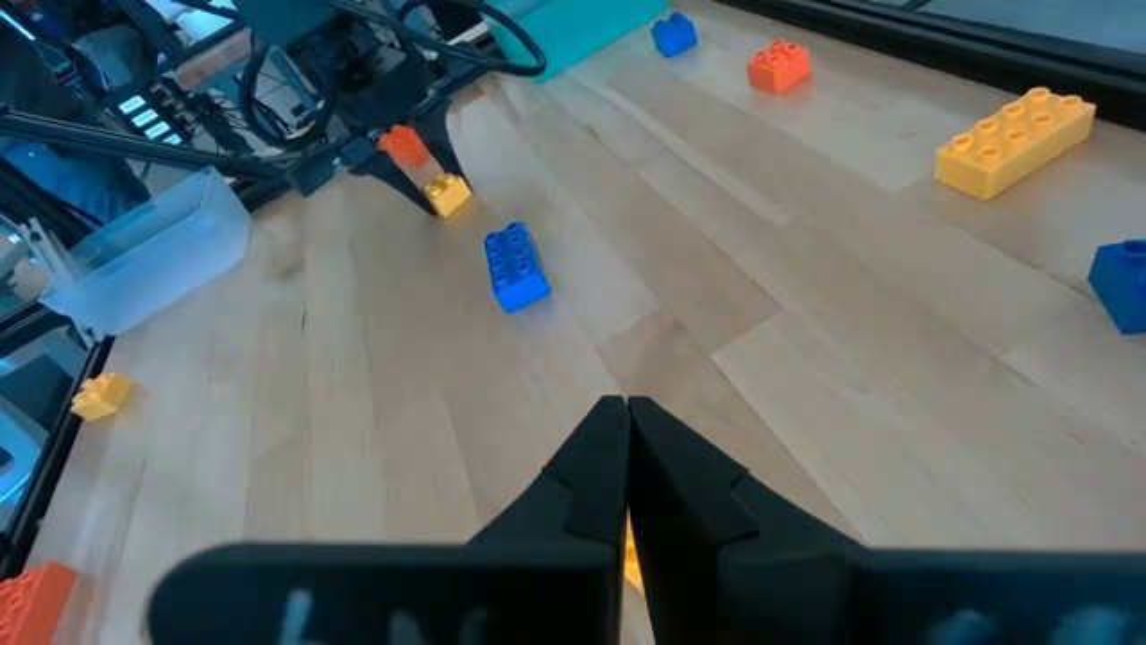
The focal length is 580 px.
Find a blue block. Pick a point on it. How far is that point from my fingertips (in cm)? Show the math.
Where the fingertips would meet: at (628, 417), depth ≈ 10.9 cm
Blue block: at (520, 283), depth ≈ 37.5 cm
Ahead = object depth − fingertip depth = 37.5 − 10.9 = 26.6 cm
Right of the fingertips ≈ -4.4 cm
Down from the fingertips ≈ -4.1 cm
Straight-line distance = √(ahead² + right² + down²) = √(26.6² + (-4.4)² + (-4.1)²) = 27.3 cm
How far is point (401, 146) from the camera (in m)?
0.592
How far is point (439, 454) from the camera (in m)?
0.331
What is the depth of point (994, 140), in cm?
30.1
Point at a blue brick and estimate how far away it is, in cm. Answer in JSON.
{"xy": [674, 33], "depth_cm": 53.2}
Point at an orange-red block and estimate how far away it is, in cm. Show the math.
Position in the image: (781, 63)
Opposite edges: (747, 67), (810, 67)
Apparent size = 810 − 747 = 63 px
Actual size ≈ 4.5 cm
Depth = focal length × actual size / apparent size = 580 × 4.5 / 63 = 41.4 cm
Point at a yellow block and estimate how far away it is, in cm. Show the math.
Position in the image: (1041, 124)
Opposite edges: (998, 114), (1032, 169)
Apparent size = √((1032 − 998)² + (169 − 114)²) = 65 px
Actual size ≈ 3.5 cm
Depth = focal length × actual size / apparent size = 580 × 3.5 / 65 = 31.2 cm
